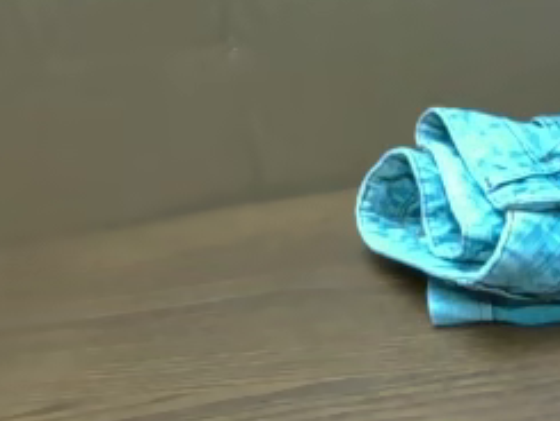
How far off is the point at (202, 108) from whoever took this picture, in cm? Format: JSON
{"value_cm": 61.9}
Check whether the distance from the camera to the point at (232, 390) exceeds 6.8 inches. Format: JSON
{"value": true}
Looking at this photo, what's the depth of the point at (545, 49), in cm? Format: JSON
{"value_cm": 58.4}
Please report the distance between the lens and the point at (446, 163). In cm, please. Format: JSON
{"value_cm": 48.2}
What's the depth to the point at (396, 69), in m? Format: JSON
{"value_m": 0.597}
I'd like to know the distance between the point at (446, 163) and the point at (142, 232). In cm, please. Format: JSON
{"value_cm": 28.3}
